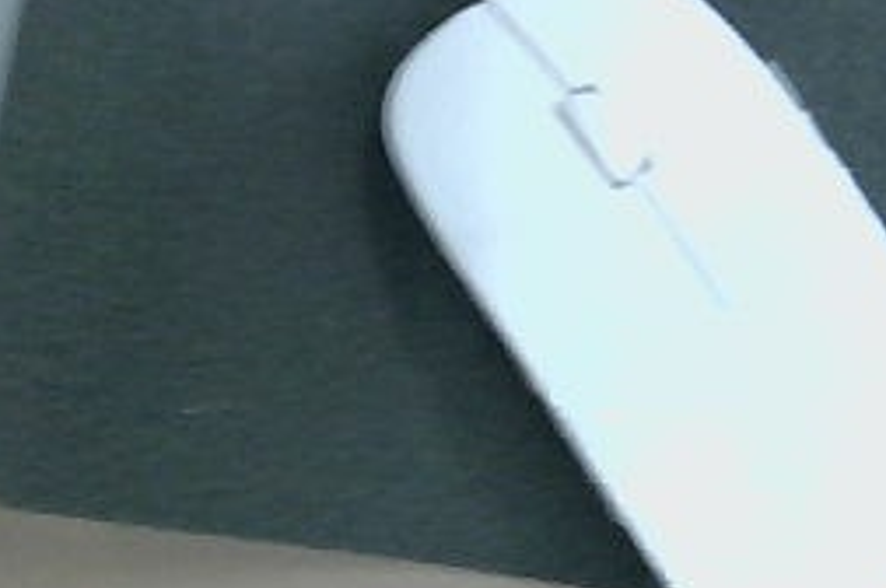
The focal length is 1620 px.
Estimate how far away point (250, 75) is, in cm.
25.0
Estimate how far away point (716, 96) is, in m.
0.245
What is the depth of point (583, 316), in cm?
23.8
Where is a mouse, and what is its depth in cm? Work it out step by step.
Position in the image: (688, 274)
Endpoints: (545, 403), (863, 192)
Apparent size = √((863 - 545)² + (403 - 192)²) = 382 px
Physical size ≈ 5.8 cm
Depth = focal length × physical size / apparent size = 1620 × 5.8 / 382 = 24.6 cm
